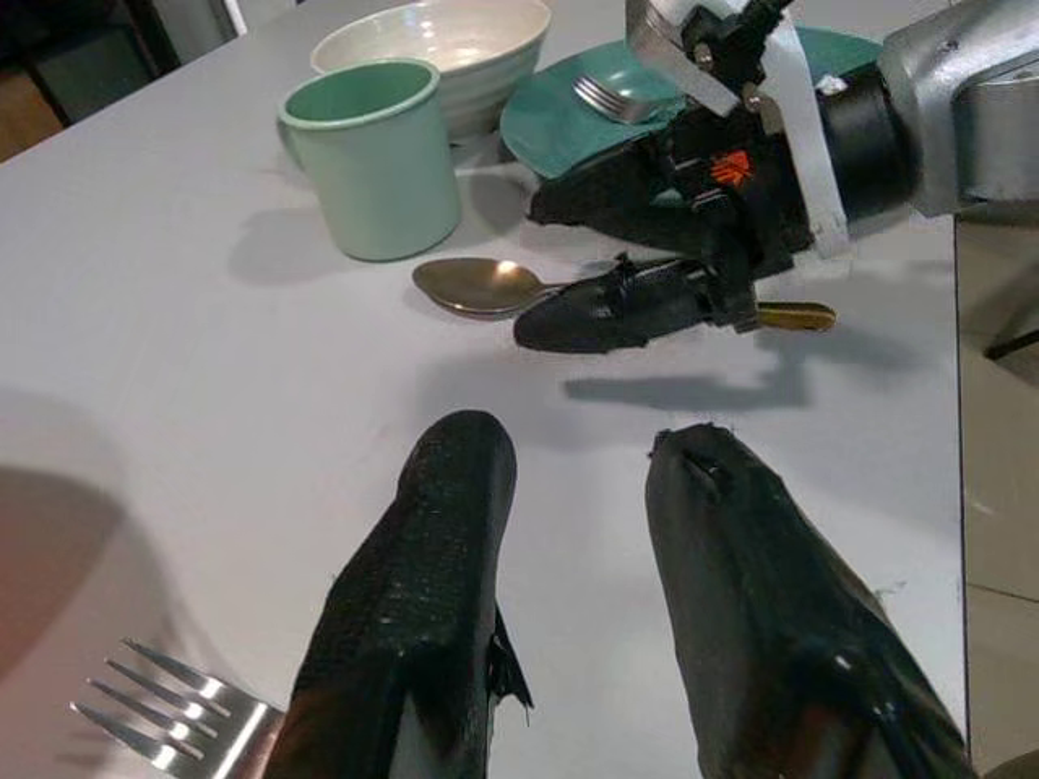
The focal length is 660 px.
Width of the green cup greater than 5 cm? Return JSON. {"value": true}
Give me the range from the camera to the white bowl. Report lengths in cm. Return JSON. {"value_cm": 47.6}
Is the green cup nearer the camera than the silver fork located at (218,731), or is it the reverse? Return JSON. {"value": "silver fork"}
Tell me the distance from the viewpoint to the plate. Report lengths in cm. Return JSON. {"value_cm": 40.1}
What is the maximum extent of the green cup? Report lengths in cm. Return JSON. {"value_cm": 10.6}
